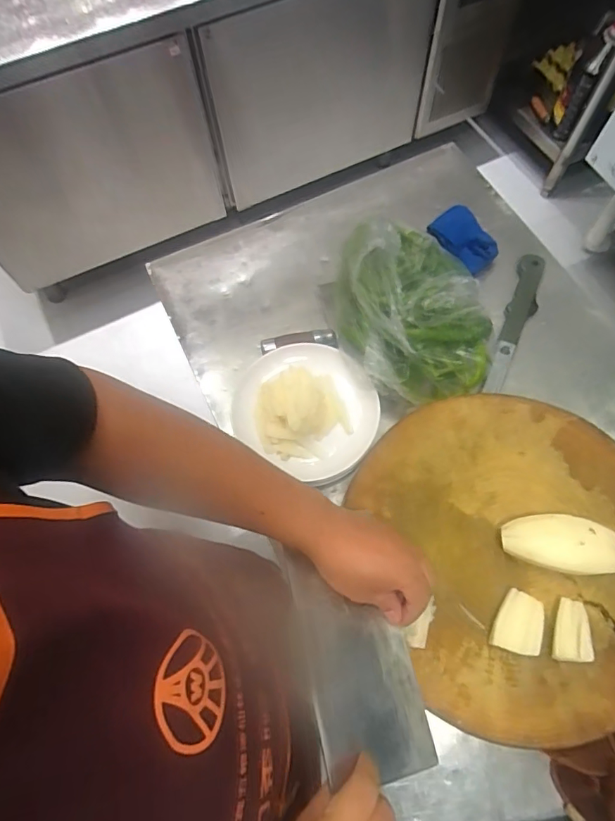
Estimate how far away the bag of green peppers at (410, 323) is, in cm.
67.5
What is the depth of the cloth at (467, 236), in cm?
77.3
